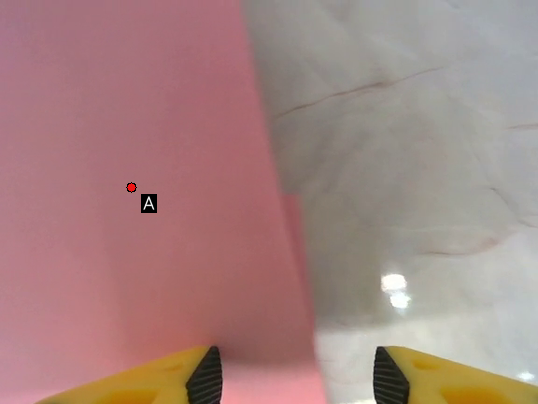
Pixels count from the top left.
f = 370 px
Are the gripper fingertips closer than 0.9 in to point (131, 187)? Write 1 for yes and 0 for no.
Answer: 0
